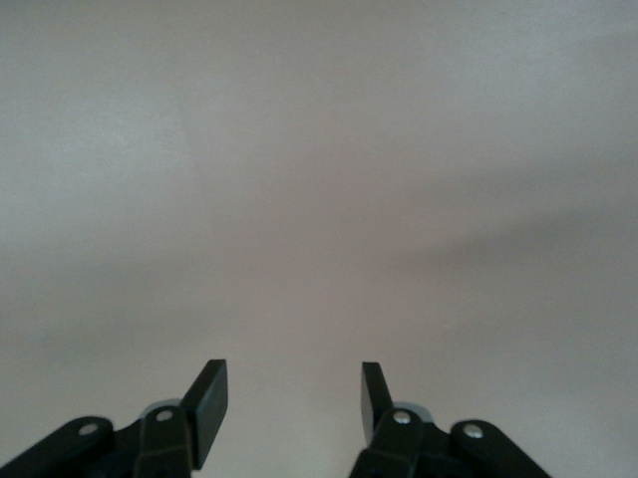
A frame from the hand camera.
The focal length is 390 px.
In this image, is point (176, 172) over 200mm away from the camera? Reply YES or NO.
YES.
How far would I have to move to get from point (176, 172) to point (121, 256) in a straight line? Roughly is fine. Tell me briefly.
The straight-line distance between point (176, 172) and point (121, 256) is 137mm.
how far is point (229, 112) from point (34, 261) in real life
Roughly is fine. Tell me briefly.
The distance of point (34, 261) from point (229, 112) is about 329mm.
Along the viewing direction, how far away is point (34, 261)? Roughly is fine. Tell me briefly.
In camera coordinates, point (34, 261) has a depth of 505mm.
distance point (166, 226) and point (63, 45)
Roughly is fine. Tell me briefly.
distance from point (166, 226) to point (63, 45) is roughly 236mm
please estimate depth for point (166, 226)
Roughly is fine. Tell me briefly.
In camera coordinates, point (166, 226) has a depth of 491mm.
